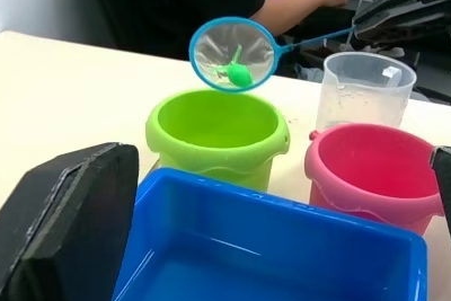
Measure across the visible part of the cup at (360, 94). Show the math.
Real size: about 7.8 cm
Edges: (321, 89), (407, 100)
Size in the image = sqrt((407 - 321)^2 + (100 - 89)^2) = 87 px
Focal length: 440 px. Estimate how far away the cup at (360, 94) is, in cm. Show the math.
Distance = focal length * real size / size in the image = 440 * 7.8 / 87 = 39.4 cm
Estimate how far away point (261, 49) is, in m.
0.39
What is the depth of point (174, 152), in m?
0.33
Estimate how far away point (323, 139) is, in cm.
34.5
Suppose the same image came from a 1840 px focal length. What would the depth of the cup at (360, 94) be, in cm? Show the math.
Distance = focal length * real size / size in the image = 1840 * 7.8 / 87 = 165.0 cm
